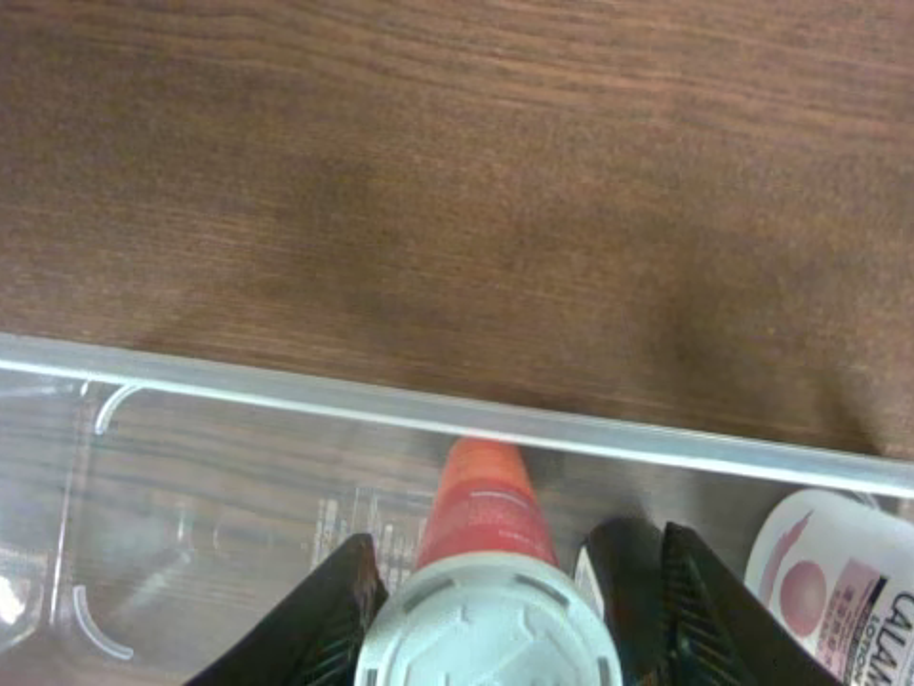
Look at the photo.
- the container at (128, 486) fingertip range: 182 millimeters.
- the white cap at (488, 622) fingertip range: 23 millimeters.
